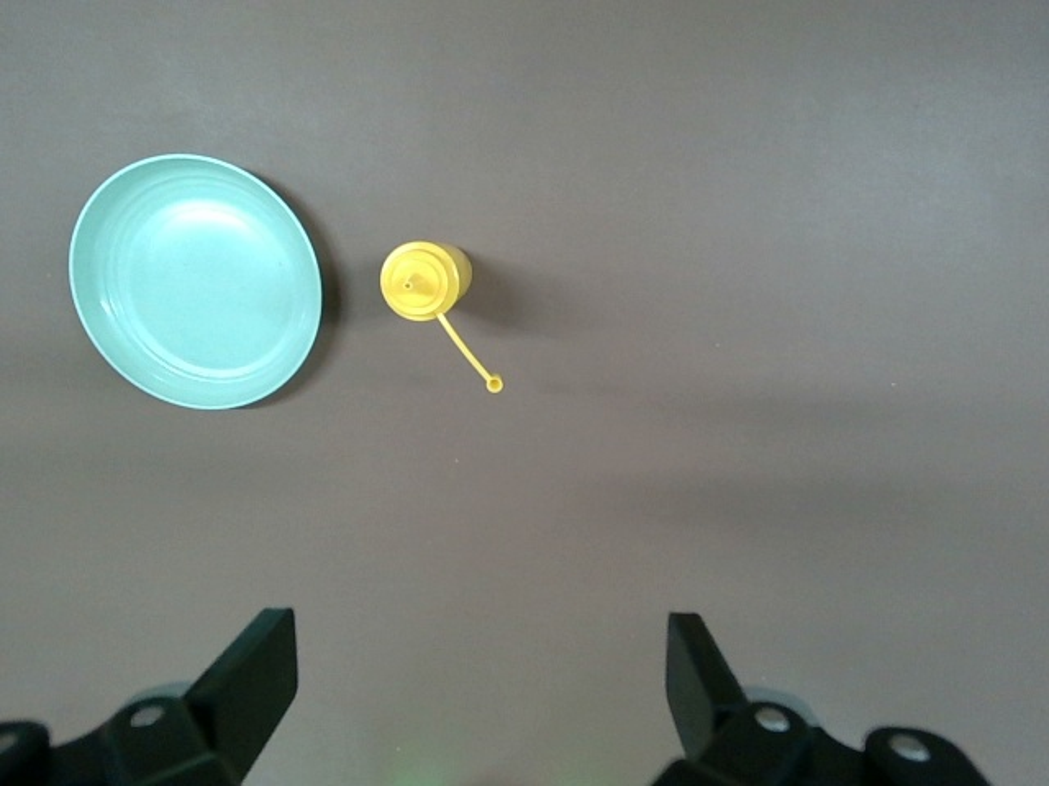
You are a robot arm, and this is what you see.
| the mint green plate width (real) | 19.7 cm. |
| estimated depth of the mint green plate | 51.3 cm. |
